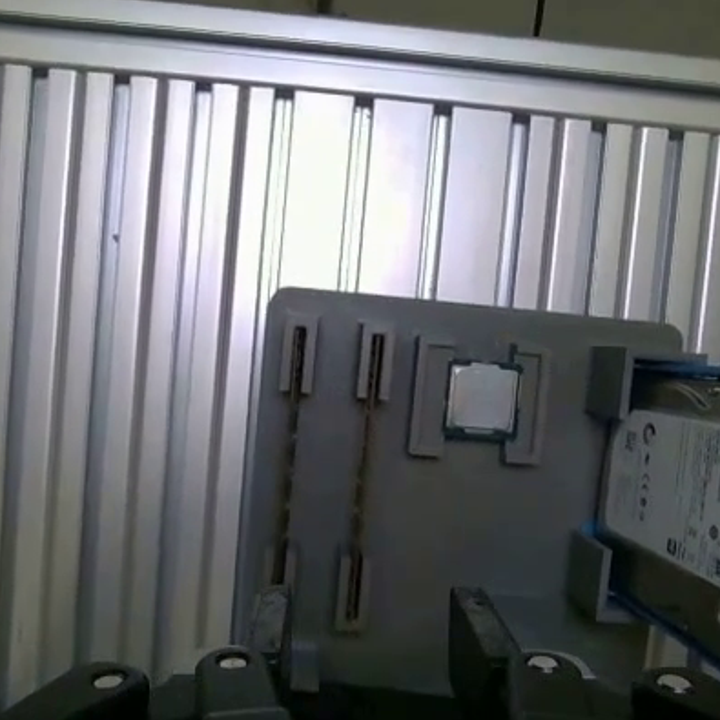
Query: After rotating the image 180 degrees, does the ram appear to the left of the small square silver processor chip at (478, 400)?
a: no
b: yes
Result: a
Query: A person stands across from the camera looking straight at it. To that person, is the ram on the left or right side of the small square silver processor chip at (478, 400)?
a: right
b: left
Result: a
